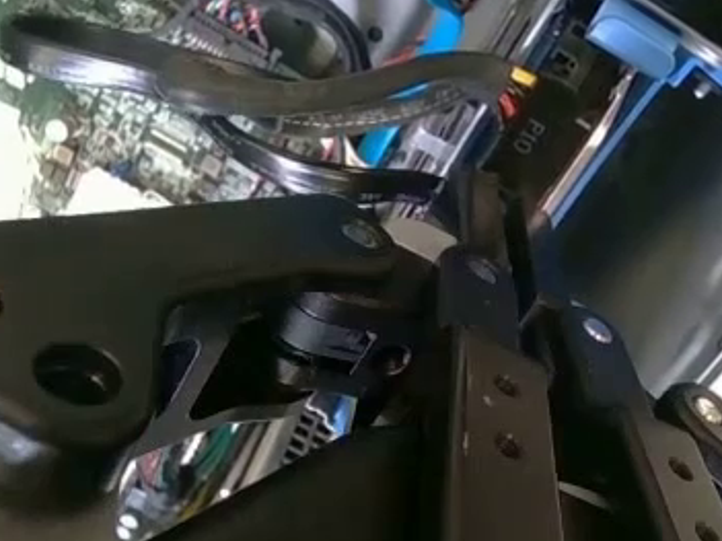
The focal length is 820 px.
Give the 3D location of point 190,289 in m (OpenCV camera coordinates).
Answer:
(-0.018, 0.002, 0.090)

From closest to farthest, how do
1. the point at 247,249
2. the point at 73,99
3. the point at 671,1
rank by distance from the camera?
the point at 247,249 < the point at 671,1 < the point at 73,99

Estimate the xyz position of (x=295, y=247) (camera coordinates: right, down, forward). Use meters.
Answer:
(-0.008, -0.003, 0.106)

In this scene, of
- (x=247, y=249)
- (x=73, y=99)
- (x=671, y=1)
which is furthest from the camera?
(x=73, y=99)

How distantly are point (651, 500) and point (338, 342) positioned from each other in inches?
1.77

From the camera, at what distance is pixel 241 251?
100mm

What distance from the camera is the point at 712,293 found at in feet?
0.616

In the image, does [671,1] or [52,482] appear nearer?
[52,482]

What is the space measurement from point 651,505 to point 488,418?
0.064ft

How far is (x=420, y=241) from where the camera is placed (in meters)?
0.133

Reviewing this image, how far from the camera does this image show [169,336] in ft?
0.296

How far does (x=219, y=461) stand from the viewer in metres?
0.326

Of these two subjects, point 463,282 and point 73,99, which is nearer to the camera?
point 463,282

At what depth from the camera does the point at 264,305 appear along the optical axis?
102 millimetres

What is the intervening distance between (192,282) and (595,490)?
0.173 ft

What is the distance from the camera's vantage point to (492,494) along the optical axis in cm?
7.6

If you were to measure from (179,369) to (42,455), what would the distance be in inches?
1.12

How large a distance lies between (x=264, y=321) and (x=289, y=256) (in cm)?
1.0

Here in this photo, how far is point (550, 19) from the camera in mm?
148

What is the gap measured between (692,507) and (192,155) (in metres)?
0.264

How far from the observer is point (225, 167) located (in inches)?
12.55

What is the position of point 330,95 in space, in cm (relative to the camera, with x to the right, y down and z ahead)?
(-0.5, -3.0, 14.2)

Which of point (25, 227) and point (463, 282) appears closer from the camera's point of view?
point (25, 227)
